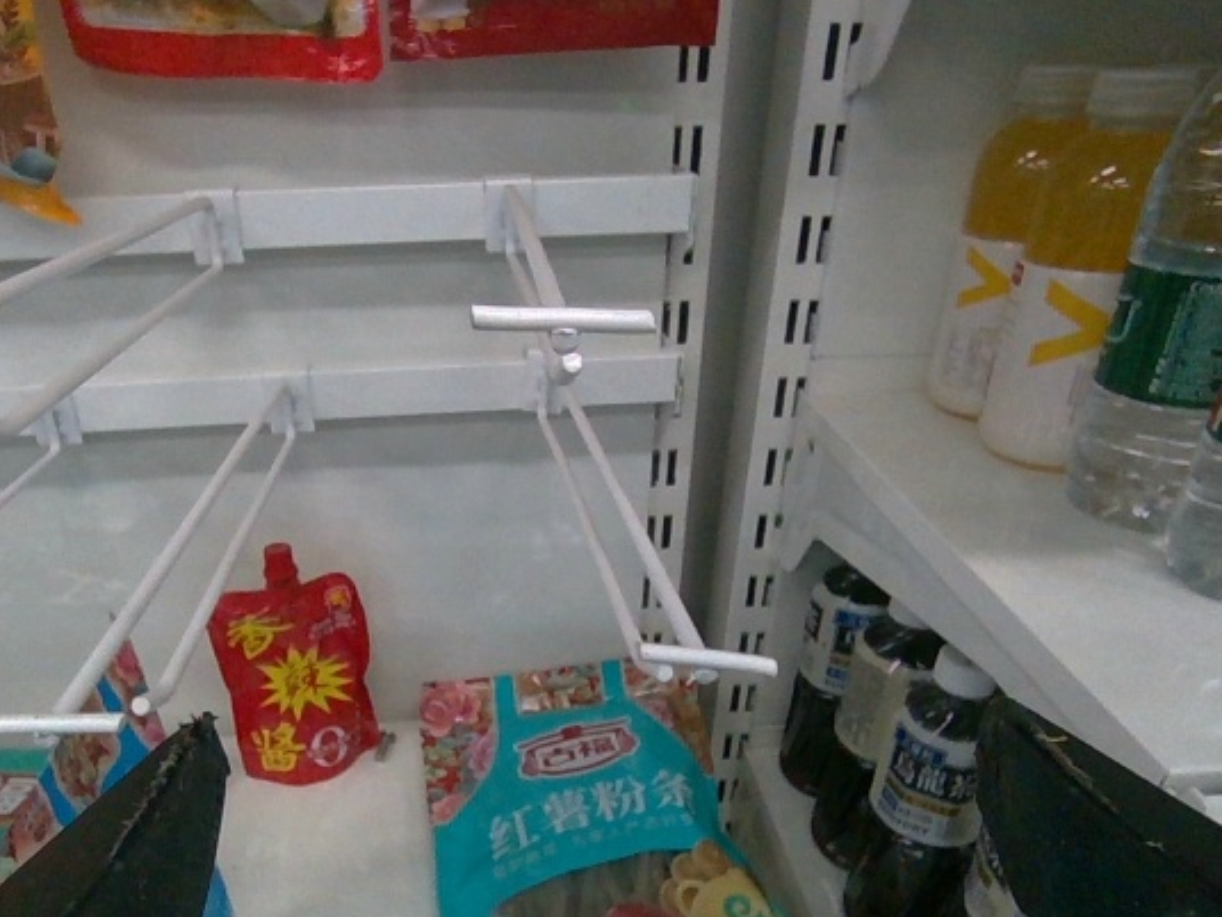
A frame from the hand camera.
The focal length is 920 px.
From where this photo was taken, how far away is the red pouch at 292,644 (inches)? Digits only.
22.8
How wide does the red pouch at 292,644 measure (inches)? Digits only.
3.6
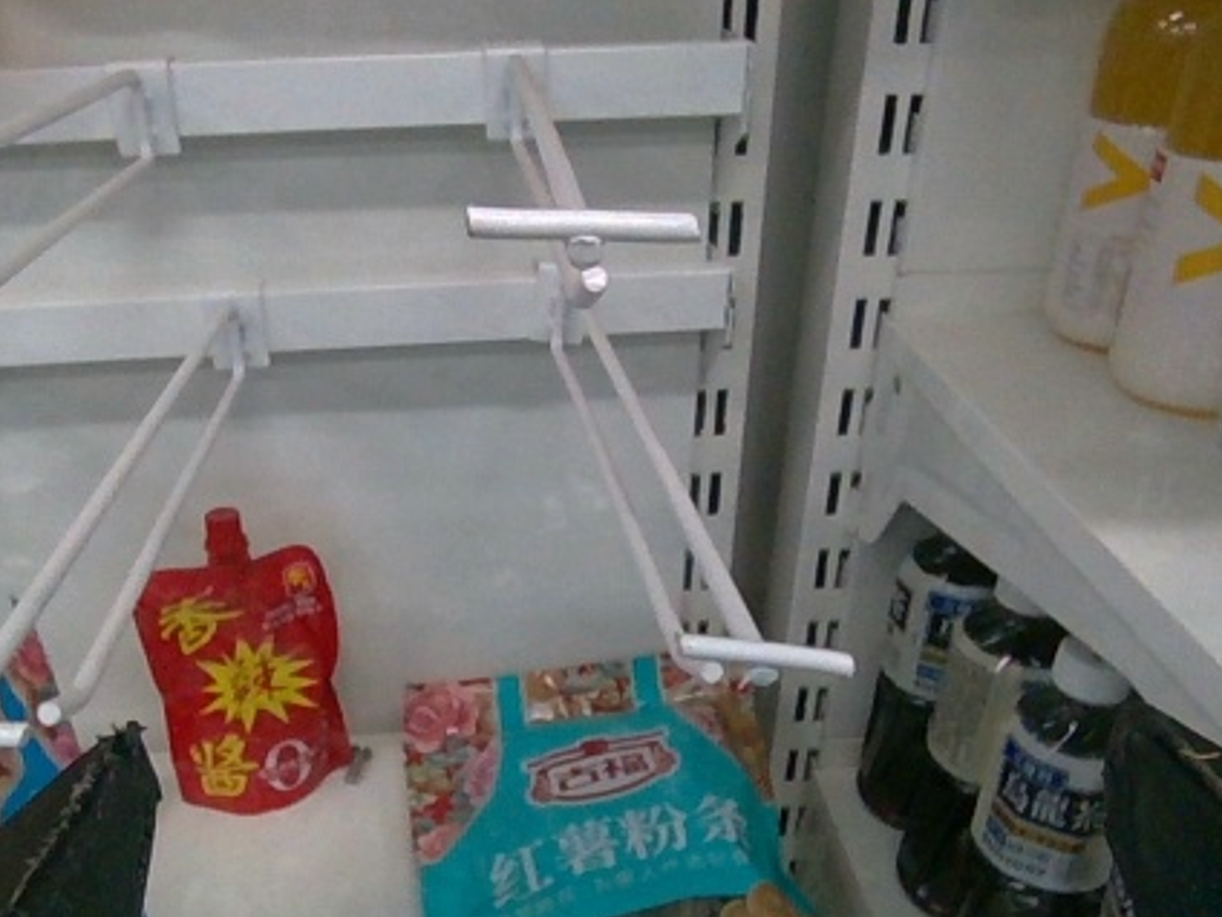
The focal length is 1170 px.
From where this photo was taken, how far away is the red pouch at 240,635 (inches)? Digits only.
22.8
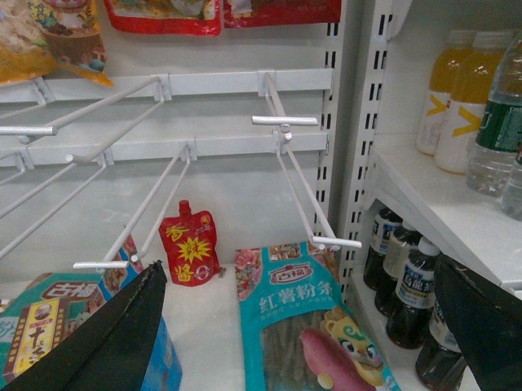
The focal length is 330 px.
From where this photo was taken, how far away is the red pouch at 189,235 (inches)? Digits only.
22.8
